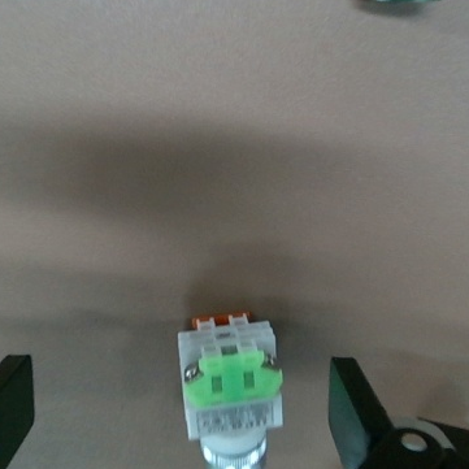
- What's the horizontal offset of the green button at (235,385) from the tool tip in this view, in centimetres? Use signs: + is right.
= +1.8
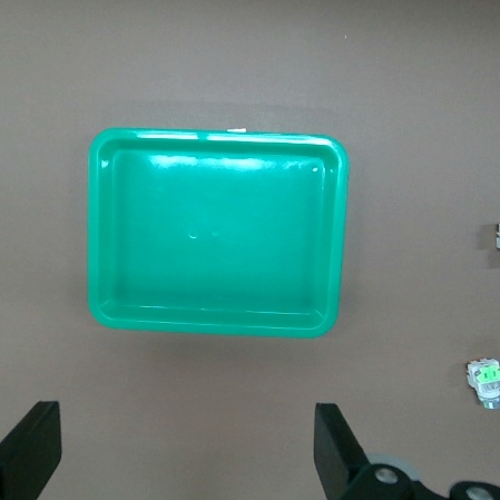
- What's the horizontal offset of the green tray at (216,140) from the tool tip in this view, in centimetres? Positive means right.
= +1.0
